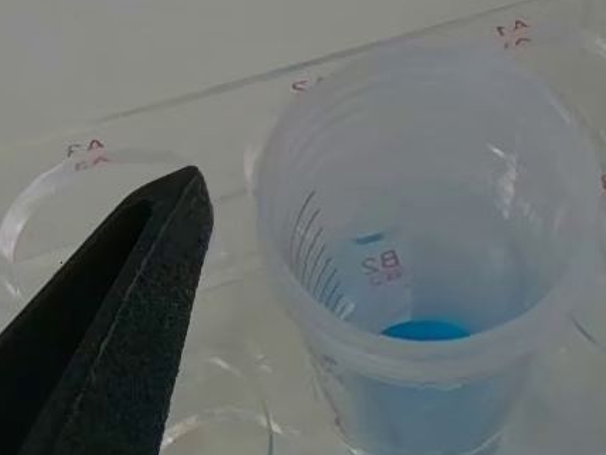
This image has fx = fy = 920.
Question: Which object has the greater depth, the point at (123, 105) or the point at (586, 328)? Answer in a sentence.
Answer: Comparing how far the point at (123, 105) and the point at (586, 328) are from the camera, the farther is the point at (123, 105).

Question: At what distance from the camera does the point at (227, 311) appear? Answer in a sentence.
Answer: The point at (227, 311) has a depth from the camera of 21.9 centimetres.

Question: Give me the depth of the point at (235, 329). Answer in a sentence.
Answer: From where the picture was taken, the point at (235, 329) is about 21.6 centimetres away.

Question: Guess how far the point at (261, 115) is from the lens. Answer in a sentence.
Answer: From where the picture was taken, the point at (261, 115) is about 25.0 centimetres away.

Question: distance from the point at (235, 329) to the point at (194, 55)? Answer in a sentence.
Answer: The distance from the point at (235, 329) to the point at (194, 55) is 8.6 centimetres.

